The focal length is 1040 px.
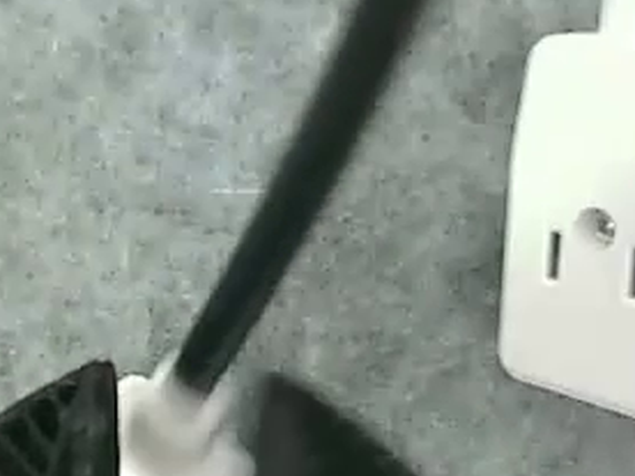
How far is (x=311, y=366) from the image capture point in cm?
16.7

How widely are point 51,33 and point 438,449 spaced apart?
91mm

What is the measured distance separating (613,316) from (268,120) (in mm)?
55

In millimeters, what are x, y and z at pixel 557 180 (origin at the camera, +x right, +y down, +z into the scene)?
(32, -8, 147)

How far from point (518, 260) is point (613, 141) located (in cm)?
2.1

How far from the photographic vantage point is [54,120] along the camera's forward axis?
0.494 feet

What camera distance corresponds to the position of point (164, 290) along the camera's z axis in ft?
0.525

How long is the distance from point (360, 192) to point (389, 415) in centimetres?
3.7

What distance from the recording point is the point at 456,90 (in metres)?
0.157

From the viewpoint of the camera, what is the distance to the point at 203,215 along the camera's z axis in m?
0.158

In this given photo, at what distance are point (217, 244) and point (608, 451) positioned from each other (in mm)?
74

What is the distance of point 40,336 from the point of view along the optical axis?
0.158 meters

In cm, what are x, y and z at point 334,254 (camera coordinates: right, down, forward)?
(0.3, 0.2, 16.3)

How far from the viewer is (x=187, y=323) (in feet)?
0.530

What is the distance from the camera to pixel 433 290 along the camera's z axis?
0.166 meters

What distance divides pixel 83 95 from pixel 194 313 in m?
0.038

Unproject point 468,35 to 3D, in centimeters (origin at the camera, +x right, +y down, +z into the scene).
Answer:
(2.2, -2.9, 15.6)

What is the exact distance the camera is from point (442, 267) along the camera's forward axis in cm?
16.5
